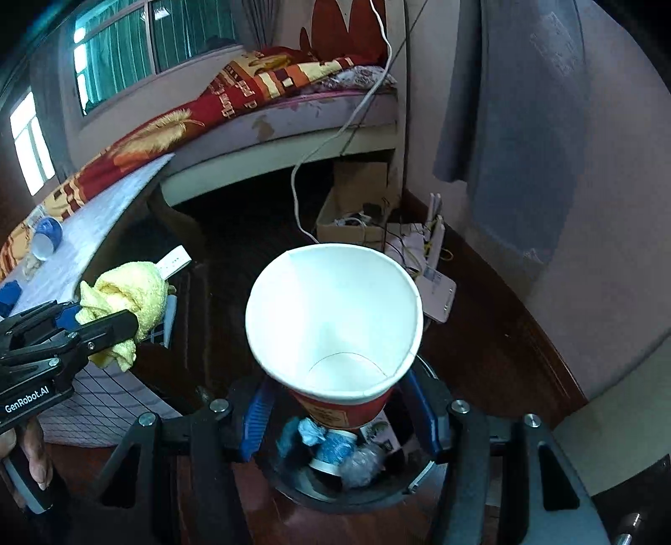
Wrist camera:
How much distance separates the camera from the bed at x=268, y=113? (in millimeters)
=> about 569 millimeters
Between point x=234, y=131 and point x=492, y=188, which is at greater depth?
=> point x=234, y=131
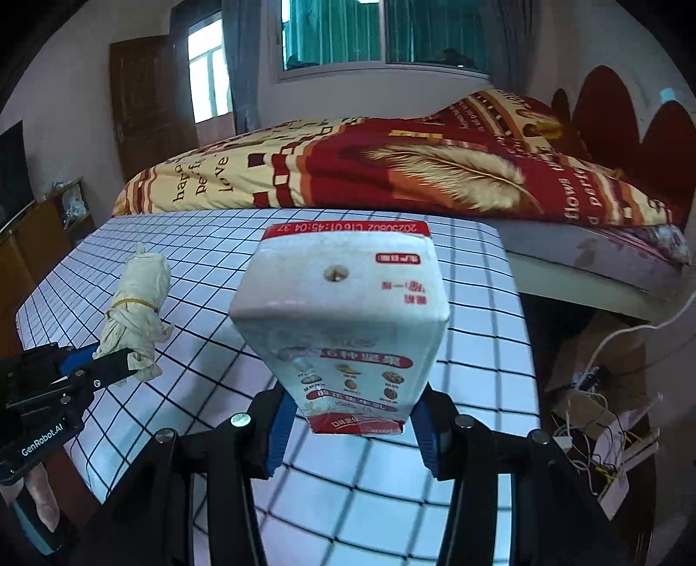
How much distance separates the camera from point x=427, y=492? (in millimeters)
=> about 131 millimeters
Between point x=305, y=234 and the table at x=195, y=279, which is at greater depth?
=> the table at x=195, y=279
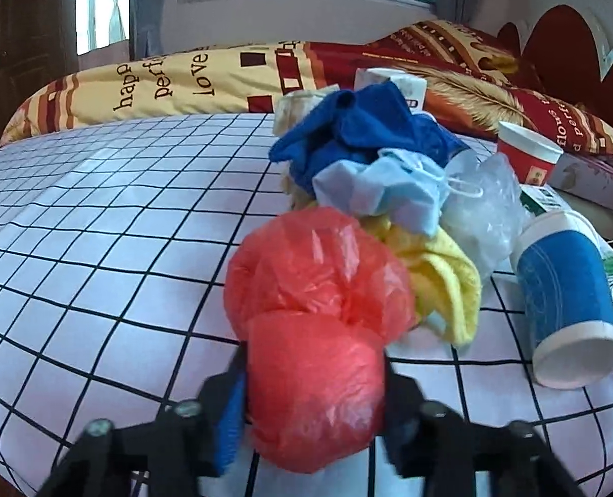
How much distance separates the camera from the checked tabletop at x=64, y=241? (in millimeters)
=> about 203 millimeters
Between point x=221, y=238 and the crumpled red plastic bag at x=317, y=332, which is at greater depth?
=> point x=221, y=238
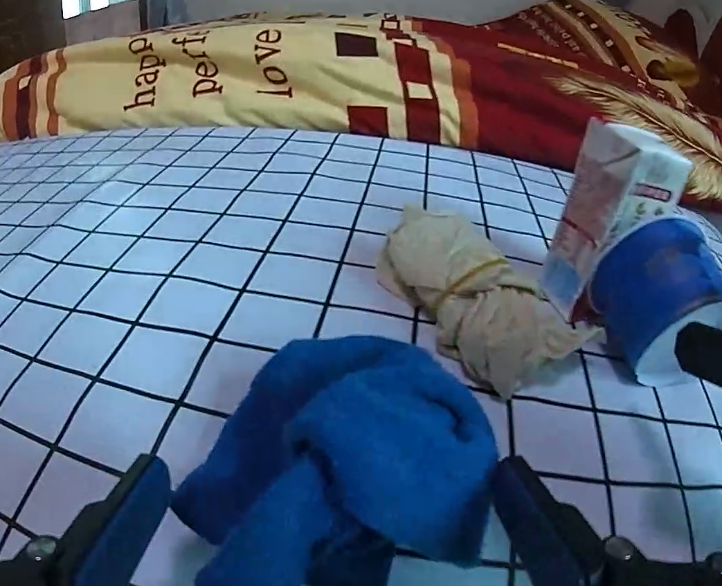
How much distance separates the camera from the crumpled blue cloth at x=347, y=466? (in millimeters)
=> about 89 millimeters
Between the checked bed sheet at x=63, y=286 and the white carton at x=610, y=217, which is at greater depth?
=> the checked bed sheet
